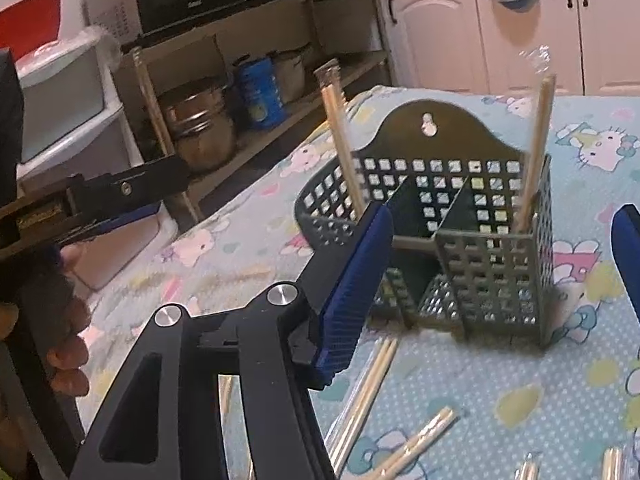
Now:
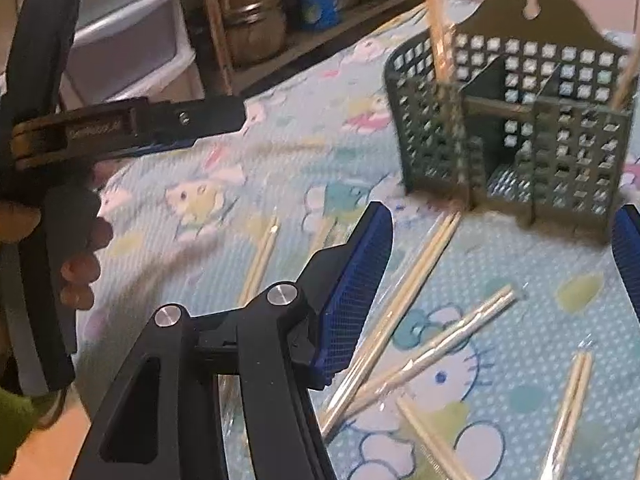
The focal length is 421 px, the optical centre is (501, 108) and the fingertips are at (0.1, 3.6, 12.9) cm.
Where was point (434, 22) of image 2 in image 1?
[341, 148]
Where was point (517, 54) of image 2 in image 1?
[425, 172]
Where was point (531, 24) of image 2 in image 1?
[432, 142]
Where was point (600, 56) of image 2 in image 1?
[505, 164]
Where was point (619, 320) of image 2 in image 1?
[562, 427]
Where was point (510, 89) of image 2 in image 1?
[426, 205]
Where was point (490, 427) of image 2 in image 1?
out of view
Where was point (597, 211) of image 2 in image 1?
[527, 321]
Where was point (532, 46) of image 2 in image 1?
[437, 163]
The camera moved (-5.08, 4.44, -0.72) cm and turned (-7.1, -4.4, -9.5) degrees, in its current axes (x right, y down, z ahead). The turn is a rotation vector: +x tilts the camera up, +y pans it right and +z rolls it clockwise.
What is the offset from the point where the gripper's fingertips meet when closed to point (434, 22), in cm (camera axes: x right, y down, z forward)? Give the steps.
In image 1: (341, 148)
Lens distortion: too large to triangulate
Estimated depth ~ 34.0 cm
Right of the camera ~ -5.5 cm
Down from the camera ~ -7.1 cm
From the fingertips = (right, down, depth) - fingertips = (-5.5, -7.1, 34.0) - (0.1, 3.6, 12.9) = (-5.6, -10.7, 21.1) cm
Would closing now pinch that exact spot? no
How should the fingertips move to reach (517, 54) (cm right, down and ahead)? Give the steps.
In image 1: (425, 172)
Lens distortion: small
Without the rotation = (425, 172) rotated by (7.1, 4.4, 9.5) degrees = (453, 109)
Shift in x = 453 - 517 = -64 px
Pixels from centre = 453 - 501 = -48 px
Depth = (focal length * move right - pixels from centre * move ahead) / shift = (421 * (-5.08) - (-48) * (-0.72)) / (-64) = (-2138.68 - 34.56) / (-64) = -2173.24 / (-64) = 34.0 cm
Right of the camera = (x - centre x) * depth / focal length = (517 - 501) * 34.0 / 421 = 1.3 cm
Down from the camera = (y - centre y) * depth / focal length = (54 - 108) * 34.0 / 421 = -4.4 cm
From the fingertips = (right, down, depth) - fingertips = (1.3, -4.4, 34.0) - (0.1, 3.6, 12.9) = (1.2, -8.0, 21.1) cm
Would closing now pinch that exact spot? no
